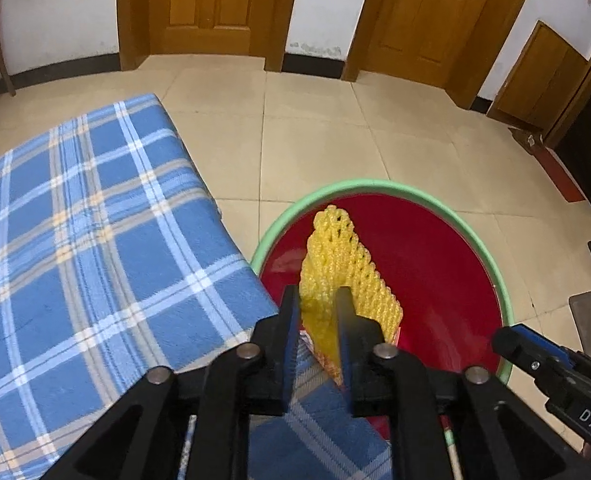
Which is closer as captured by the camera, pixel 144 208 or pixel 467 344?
pixel 144 208

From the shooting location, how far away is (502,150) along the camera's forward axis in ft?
4.872

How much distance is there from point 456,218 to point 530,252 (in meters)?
1.148

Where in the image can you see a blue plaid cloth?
(61, 247)

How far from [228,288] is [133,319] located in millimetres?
64

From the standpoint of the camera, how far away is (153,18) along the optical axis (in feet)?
4.137

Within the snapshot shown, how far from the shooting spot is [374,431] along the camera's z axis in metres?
0.139

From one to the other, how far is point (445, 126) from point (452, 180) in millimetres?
512

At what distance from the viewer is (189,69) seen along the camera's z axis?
1.392 meters

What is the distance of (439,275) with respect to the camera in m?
0.315

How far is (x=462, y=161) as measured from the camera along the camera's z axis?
129.4 cm

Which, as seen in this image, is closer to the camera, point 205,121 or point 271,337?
point 271,337

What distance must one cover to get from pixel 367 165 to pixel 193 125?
74.3cm

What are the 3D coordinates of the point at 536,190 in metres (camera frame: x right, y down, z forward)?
(1.427, -0.272, 1.319)

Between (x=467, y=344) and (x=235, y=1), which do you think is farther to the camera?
(x=235, y=1)

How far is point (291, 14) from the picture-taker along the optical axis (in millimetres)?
1197

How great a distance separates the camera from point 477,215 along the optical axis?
42.69 inches

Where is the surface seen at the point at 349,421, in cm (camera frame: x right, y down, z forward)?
(2.7, 10.2, 14.1)

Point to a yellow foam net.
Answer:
(340, 266)
